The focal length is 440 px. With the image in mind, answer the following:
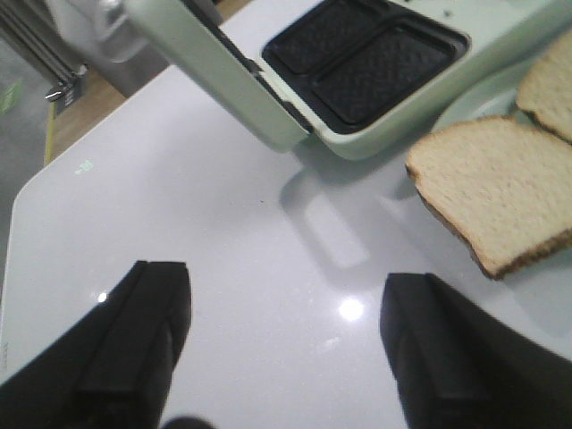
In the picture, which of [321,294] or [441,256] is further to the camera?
[321,294]

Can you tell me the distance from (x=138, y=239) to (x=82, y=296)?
92 millimetres

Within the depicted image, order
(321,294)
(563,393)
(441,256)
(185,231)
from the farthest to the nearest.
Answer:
(185,231) → (321,294) → (441,256) → (563,393)

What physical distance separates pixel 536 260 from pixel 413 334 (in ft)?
0.744

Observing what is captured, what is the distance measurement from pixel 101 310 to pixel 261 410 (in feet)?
0.906

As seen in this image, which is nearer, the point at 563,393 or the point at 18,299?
the point at 563,393

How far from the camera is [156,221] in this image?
0.540 meters

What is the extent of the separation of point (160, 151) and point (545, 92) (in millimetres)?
488

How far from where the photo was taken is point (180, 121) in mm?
667

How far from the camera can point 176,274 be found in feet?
0.345

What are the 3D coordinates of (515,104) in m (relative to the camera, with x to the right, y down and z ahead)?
(0.193, -0.077, 0.374)

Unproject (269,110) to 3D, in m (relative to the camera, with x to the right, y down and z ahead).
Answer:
(-0.012, -0.061, 0.315)

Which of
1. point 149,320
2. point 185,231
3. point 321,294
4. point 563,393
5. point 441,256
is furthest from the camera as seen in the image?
point 185,231

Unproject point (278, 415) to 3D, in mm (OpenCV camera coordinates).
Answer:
(-6, 160, 320)

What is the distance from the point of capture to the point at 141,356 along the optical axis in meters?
0.079

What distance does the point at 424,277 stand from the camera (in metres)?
0.106

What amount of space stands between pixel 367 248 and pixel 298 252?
2.64 inches

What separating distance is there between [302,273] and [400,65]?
0.673 feet

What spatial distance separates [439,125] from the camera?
1.245 feet

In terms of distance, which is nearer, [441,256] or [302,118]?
[441,256]

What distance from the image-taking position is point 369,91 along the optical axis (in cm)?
39.7

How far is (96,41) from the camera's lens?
1447 millimetres

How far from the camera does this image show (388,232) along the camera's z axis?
365mm
